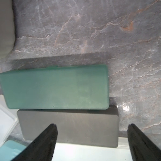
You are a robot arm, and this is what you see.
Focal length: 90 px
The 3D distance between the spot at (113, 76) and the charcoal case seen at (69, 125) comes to 11.5cm.
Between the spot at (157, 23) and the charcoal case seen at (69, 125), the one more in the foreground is the spot at (157, 23).
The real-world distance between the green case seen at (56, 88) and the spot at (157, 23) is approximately 17.9cm.
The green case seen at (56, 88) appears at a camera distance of 15.3cm.
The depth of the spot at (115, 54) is 14.4cm.
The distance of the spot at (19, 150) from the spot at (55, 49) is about 24.6cm.
